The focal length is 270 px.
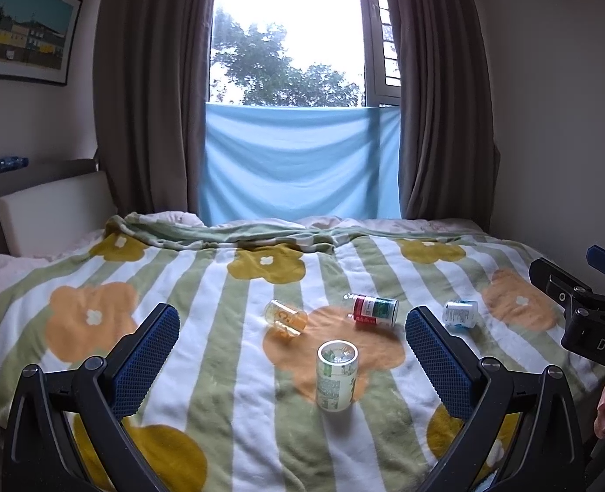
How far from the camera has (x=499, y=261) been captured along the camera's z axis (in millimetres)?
714

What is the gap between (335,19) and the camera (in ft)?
3.628

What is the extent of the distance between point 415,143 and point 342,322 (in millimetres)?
1029

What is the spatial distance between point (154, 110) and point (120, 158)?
30.2 cm

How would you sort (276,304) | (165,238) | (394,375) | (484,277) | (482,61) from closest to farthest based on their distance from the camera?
1. (394,375)
2. (276,304)
3. (484,277)
4. (165,238)
5. (482,61)

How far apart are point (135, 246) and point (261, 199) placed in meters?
0.723

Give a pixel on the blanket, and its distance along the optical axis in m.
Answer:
[215, 303], 0.643 m

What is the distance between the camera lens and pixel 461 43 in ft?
3.169

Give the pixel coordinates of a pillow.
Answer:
(53,215)

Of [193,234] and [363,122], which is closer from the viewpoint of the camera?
[193,234]

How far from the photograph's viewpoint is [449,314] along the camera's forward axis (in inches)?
20.68

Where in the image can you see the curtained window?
[290,71]

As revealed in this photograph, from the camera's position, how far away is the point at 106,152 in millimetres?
1016

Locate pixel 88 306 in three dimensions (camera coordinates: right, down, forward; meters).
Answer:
(-0.506, 0.155, 0.481)

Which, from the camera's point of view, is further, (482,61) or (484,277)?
(482,61)

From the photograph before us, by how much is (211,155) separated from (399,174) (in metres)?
0.990

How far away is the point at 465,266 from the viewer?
0.731m

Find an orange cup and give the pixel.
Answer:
[285,318]

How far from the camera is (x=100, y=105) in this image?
3.021 feet

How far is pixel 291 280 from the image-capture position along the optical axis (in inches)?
29.85

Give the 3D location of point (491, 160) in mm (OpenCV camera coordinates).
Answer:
(1044, -448, 1163)
